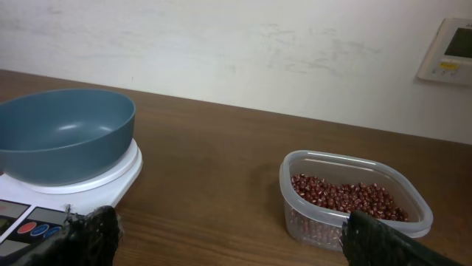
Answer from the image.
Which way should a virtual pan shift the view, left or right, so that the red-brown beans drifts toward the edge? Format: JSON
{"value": "left"}
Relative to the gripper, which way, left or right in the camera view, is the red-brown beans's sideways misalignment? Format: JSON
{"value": "right"}
